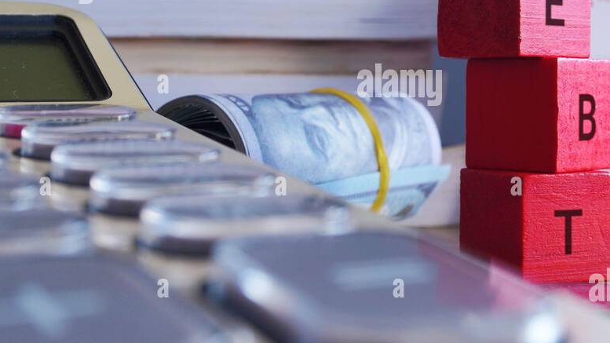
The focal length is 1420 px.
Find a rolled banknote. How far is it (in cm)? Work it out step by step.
Location: (326, 140)
Opposite edges: (163, 106), (449, 169)
Size in the image = √((449 − 163)² + (169 − 106)²) = 293 px
Physical size ≈ 6.0 cm
Distance = focal length × physical size ÷ size in the image = 1420 × 6.0 ÷ 293 = 29.1 cm
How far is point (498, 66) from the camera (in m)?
0.261
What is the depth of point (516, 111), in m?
0.260
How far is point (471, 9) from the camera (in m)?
0.260
